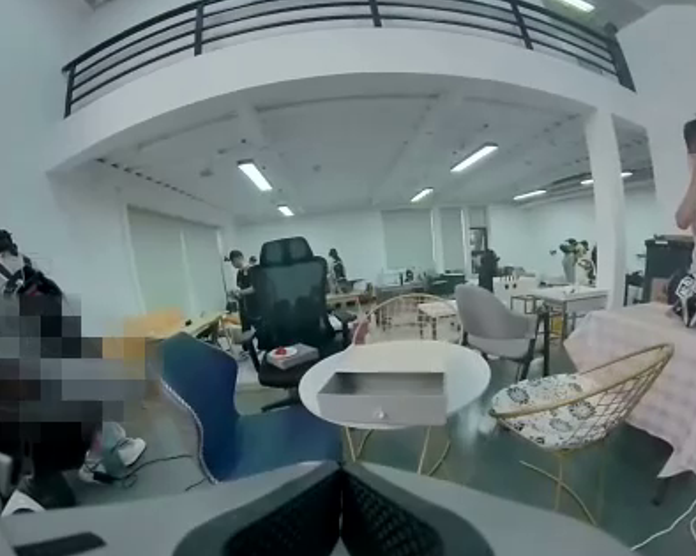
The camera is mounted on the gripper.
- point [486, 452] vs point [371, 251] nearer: point [486, 452]
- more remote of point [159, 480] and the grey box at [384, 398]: point [159, 480]
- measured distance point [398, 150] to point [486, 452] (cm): 422
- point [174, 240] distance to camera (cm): 433
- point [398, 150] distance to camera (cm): 414
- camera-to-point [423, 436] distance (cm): 125
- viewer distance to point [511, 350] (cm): 118
